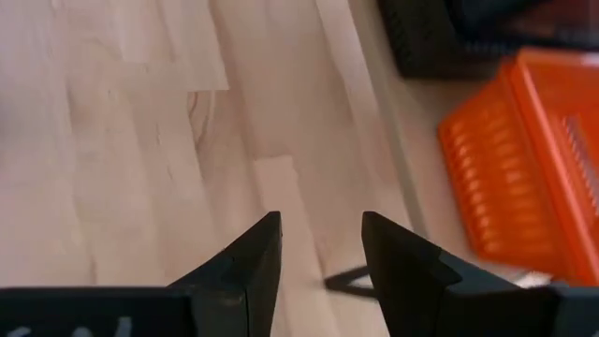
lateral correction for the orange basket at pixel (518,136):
right
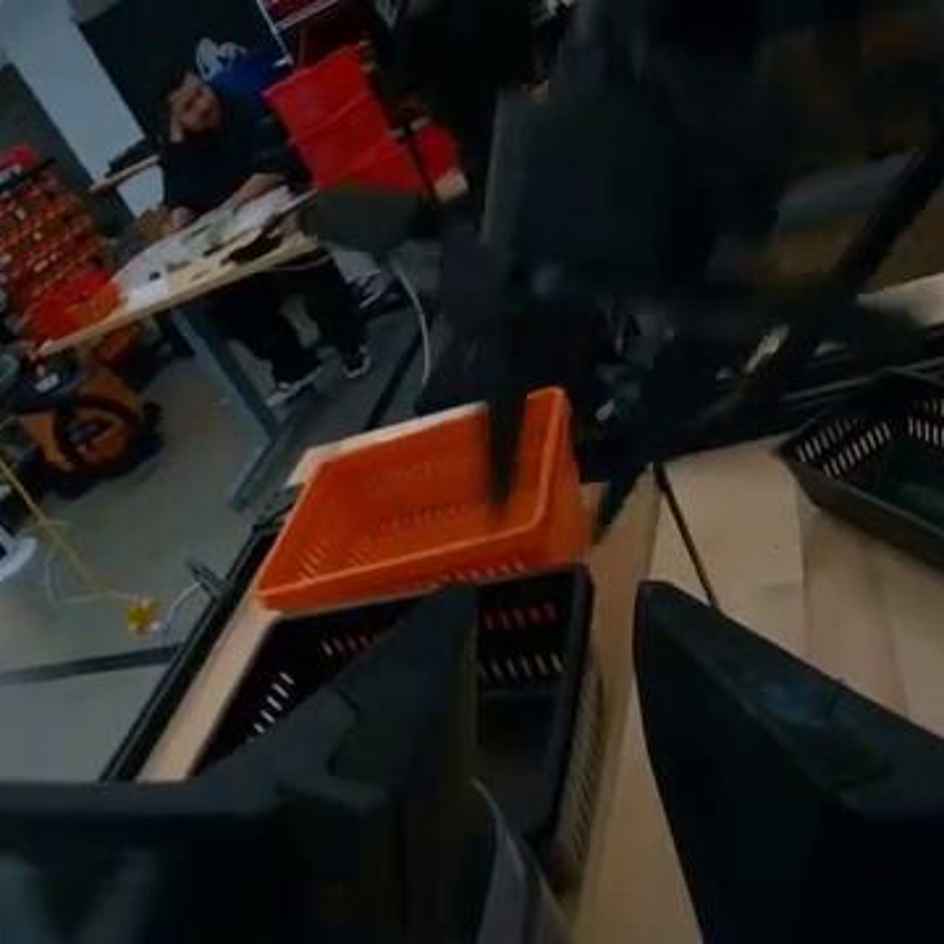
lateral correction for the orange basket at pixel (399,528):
left
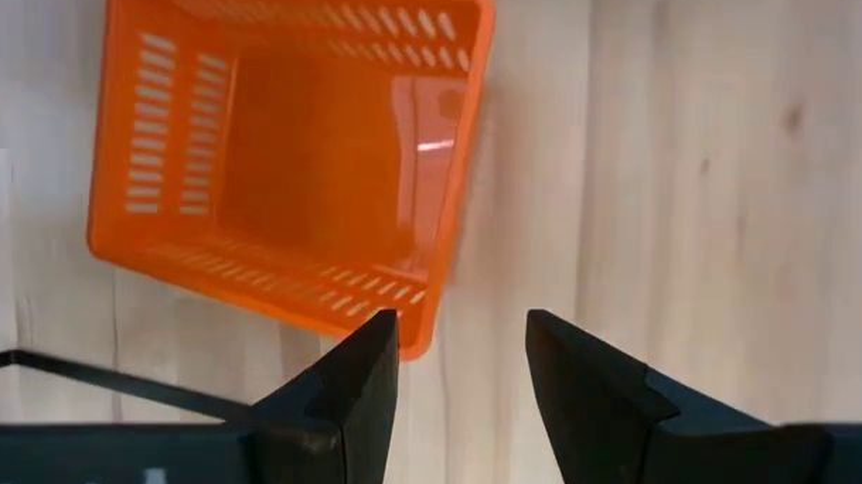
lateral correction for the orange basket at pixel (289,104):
left
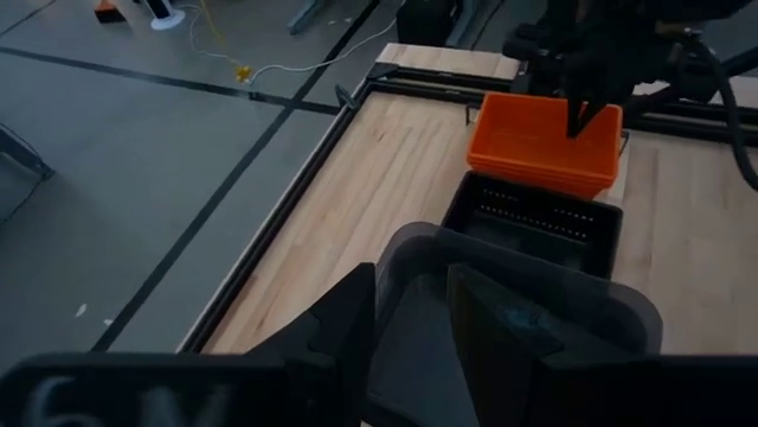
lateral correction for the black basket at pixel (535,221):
right
